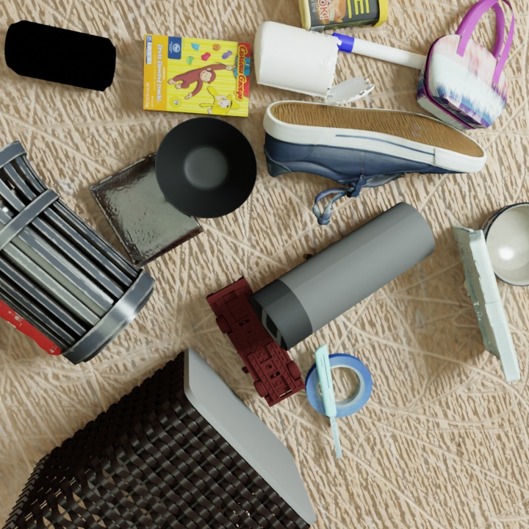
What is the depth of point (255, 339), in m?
0.868
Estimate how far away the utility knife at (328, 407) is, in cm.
93.9
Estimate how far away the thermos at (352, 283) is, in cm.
86.2
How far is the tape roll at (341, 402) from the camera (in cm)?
95.4
